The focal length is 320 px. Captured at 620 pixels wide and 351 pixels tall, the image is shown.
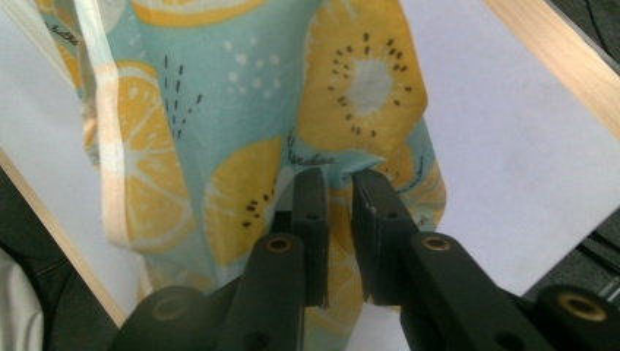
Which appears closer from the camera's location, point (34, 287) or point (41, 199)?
point (41, 199)

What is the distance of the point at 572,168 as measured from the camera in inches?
12.85

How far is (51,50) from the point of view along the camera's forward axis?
343mm

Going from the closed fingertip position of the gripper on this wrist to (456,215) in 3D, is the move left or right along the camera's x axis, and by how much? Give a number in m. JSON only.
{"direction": "right", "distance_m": 0.143}

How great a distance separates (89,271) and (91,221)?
0.171ft

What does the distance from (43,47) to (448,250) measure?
0.451 m

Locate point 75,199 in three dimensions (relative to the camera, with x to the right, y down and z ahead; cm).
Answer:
(-24.7, 2.6, 33.3)

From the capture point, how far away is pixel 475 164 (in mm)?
329

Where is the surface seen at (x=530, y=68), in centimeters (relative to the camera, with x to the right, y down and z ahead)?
(23.6, -11.4, 33.7)

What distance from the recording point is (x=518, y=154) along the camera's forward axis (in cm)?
32.9

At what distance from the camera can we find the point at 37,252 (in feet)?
1.442

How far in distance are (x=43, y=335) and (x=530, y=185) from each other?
60.5 centimetres

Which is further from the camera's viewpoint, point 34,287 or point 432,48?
point 34,287

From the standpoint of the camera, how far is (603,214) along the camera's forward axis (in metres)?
0.323

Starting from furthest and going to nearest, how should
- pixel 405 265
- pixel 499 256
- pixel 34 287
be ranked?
pixel 34 287 → pixel 499 256 → pixel 405 265

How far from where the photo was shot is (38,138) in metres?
0.339

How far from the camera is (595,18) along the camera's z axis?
3.306ft

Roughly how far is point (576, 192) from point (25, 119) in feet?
1.927

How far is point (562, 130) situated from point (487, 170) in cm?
9.0

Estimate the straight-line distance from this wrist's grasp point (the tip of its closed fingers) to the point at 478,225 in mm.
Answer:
272

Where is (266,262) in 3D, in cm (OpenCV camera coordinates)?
(-0.9, 1.8, 6.6)

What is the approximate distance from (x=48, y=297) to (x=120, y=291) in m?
0.191

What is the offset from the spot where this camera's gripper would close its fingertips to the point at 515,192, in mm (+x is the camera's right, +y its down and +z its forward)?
(204, 11, 214)

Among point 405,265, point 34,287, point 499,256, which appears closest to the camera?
point 405,265

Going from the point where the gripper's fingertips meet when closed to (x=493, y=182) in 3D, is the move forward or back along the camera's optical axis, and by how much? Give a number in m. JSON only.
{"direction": "forward", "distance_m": 0.215}

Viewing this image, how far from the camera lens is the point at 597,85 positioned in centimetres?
34.1

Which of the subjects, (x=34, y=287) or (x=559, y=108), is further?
(x=34, y=287)
